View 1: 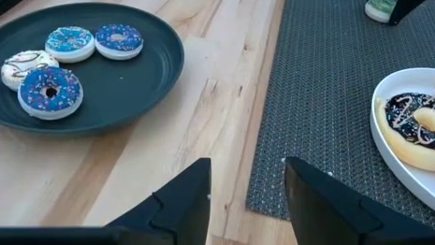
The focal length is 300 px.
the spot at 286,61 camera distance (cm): 36
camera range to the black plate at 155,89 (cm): 29
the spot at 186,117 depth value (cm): 29
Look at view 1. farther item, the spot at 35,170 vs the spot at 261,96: spot at 261,96
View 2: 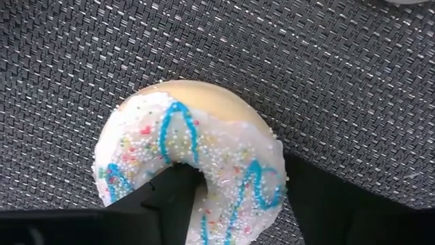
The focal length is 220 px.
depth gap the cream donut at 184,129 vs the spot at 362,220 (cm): 3
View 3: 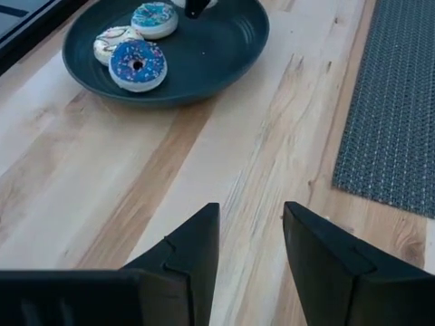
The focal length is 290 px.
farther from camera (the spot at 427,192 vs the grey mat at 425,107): grey mat at 425,107
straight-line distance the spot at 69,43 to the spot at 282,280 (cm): 27
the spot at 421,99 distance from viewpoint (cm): 24
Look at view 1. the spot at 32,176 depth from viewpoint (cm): 23
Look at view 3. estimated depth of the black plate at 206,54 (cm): 29
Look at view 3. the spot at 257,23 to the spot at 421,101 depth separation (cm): 5
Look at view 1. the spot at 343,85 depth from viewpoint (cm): 33
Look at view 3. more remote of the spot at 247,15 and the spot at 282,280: spot at 247,15
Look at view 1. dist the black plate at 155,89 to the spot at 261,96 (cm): 11
